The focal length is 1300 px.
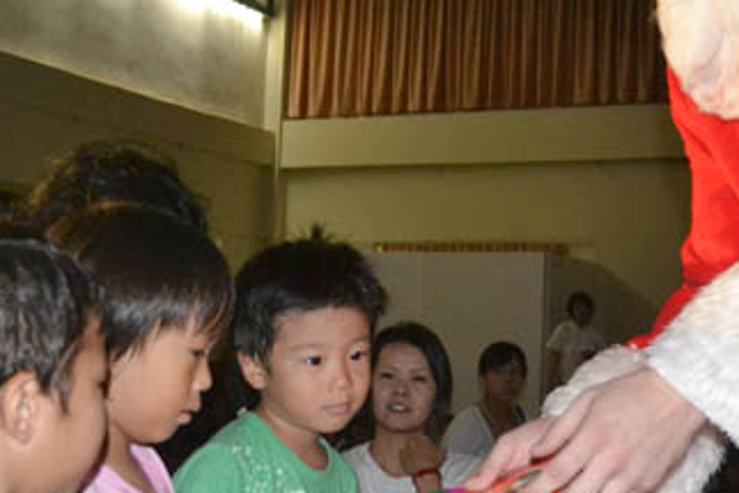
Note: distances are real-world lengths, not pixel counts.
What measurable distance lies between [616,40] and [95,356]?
30.7 feet

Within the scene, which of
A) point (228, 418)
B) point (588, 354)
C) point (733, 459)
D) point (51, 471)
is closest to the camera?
point (51, 471)

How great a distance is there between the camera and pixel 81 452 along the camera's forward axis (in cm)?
138

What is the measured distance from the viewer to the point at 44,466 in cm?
136

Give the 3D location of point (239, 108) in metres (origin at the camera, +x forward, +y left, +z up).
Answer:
(11.31, 1.12, 1.20)

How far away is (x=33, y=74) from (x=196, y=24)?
6.88ft

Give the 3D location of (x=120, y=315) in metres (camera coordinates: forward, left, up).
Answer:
(1.72, 0.32, -0.09)

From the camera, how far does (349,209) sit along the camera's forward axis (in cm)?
1139

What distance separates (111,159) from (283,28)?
370 inches

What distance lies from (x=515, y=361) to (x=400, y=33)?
5.39 m

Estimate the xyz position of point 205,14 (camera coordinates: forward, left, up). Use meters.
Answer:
(10.82, 1.36, 1.93)

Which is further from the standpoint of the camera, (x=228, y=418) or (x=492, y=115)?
(x=492, y=115)

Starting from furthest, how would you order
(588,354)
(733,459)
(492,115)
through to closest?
1. (492,115)
2. (588,354)
3. (733,459)

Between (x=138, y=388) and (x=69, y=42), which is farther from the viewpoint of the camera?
(x=69, y=42)

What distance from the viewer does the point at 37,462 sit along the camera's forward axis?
1.35 meters

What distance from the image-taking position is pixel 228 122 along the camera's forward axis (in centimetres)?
1096

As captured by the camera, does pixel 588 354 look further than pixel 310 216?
No

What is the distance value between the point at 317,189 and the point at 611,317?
2956 millimetres

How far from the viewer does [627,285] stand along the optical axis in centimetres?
1026

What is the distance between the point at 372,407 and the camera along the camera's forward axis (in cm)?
368

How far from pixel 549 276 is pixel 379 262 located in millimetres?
1337

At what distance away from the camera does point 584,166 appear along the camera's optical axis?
34.6 feet

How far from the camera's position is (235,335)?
7.58 ft
